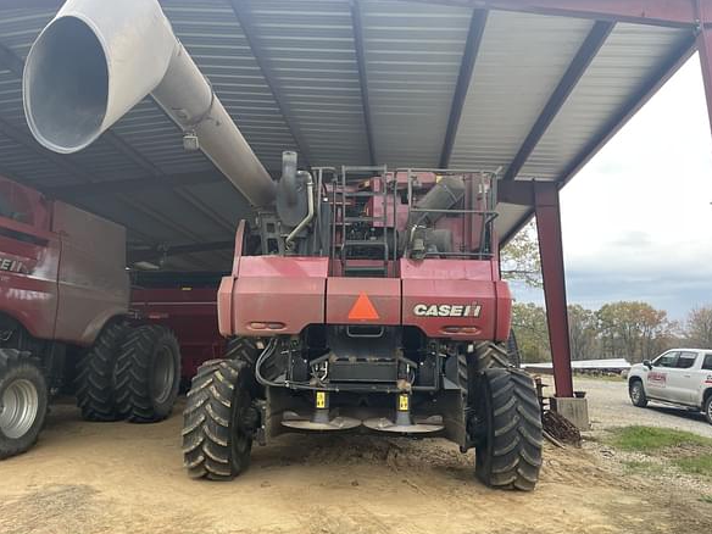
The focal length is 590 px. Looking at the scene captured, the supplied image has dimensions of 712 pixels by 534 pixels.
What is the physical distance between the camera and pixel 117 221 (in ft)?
50.0

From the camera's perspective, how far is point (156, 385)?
31.2ft

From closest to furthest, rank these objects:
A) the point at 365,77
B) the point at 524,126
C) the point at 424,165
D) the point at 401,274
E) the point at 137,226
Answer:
the point at 401,274, the point at 365,77, the point at 524,126, the point at 424,165, the point at 137,226

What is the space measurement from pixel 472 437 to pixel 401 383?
120 cm

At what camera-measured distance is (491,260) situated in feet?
18.6

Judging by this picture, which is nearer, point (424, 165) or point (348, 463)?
point (348, 463)

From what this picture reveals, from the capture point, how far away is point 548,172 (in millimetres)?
11449

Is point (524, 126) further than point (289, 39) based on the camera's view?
Yes

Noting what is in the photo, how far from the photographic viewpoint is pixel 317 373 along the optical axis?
220 inches

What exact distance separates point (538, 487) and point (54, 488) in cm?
468

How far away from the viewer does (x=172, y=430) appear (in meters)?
8.57

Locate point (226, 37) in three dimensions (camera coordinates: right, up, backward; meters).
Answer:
(-1.54, 2.72, -7.03)

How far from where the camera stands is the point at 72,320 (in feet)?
27.1

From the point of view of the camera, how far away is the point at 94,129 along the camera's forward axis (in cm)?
339

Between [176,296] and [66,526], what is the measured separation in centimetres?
857

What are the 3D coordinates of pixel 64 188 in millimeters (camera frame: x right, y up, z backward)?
(-6229, 1678, -12606)

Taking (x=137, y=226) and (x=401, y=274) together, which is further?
(x=137, y=226)

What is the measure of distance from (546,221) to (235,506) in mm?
8789

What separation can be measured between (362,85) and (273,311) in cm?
422

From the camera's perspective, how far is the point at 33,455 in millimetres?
6673

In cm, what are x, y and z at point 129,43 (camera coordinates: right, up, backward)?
(-124, 123, -325)

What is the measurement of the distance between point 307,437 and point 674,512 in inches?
176

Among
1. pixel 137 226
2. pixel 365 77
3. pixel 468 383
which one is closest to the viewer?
pixel 468 383
